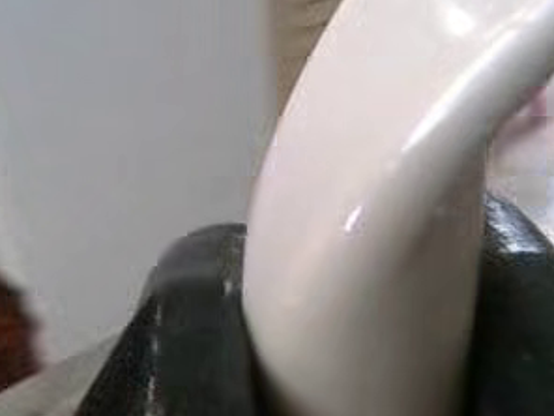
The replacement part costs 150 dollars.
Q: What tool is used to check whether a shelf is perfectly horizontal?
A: A spirit level
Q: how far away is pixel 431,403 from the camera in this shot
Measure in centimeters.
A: 6.5cm
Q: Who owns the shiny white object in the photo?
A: I can't tell from the photo who owns it.
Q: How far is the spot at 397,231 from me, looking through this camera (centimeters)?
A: 5.7cm
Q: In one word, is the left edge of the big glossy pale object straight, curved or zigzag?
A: Curved
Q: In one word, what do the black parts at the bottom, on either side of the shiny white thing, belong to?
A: Gripper
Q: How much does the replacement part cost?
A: 150 dollars
